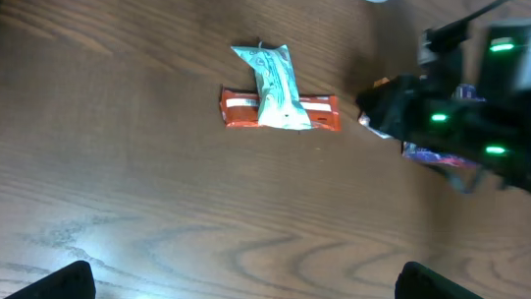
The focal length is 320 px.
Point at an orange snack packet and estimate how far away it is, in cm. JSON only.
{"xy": [238, 102], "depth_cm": 40.8}
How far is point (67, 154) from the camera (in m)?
0.36
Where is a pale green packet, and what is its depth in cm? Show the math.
Location: (283, 113)
Edge pixels: (259, 47), (284, 128)
Span in pixels = √((284 - 259)² + (128 - 47)²) = 85 px
Real span ≈ 10.4 cm
Depth = focal length × real span / span in pixels = 320 × 10.4 / 85 = 39.2 cm
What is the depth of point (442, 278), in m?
0.08
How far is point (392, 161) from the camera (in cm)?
50.4
